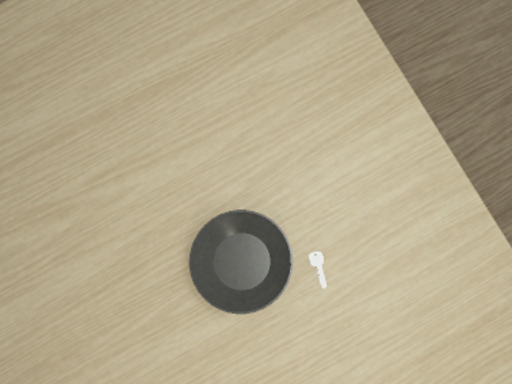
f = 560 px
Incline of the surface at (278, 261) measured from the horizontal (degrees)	32
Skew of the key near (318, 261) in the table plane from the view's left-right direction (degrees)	76
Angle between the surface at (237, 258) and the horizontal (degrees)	0
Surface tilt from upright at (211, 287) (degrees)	57
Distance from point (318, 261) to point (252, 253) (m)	0.095
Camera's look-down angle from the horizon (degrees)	82
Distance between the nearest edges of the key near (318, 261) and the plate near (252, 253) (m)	0.031
